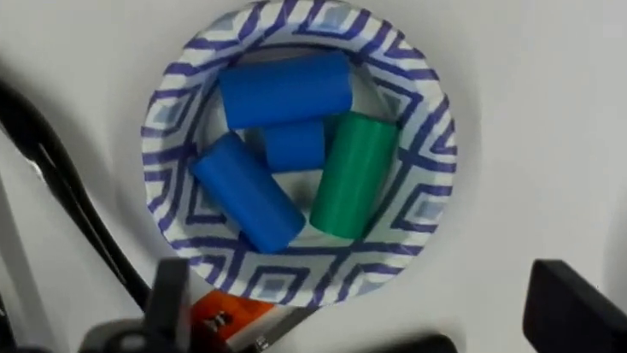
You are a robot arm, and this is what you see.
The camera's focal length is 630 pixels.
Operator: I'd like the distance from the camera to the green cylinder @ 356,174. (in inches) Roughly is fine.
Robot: 12in, roughly.
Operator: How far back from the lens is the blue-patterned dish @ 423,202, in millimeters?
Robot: Looks like 316mm.
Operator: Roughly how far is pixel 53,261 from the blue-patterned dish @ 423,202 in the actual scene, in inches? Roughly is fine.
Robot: My estimate is 8in.
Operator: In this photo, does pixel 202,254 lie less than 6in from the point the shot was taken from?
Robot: No
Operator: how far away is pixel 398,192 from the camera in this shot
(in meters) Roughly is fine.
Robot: Looks like 0.33m.
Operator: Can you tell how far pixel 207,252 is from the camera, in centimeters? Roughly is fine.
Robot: I'd say 31cm.
